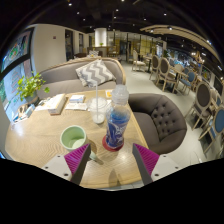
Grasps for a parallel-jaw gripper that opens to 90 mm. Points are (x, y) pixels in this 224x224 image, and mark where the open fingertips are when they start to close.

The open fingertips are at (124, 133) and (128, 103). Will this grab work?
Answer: No

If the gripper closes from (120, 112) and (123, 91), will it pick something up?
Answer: Yes

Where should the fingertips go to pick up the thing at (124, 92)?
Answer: [[103, 100], [135, 100]]

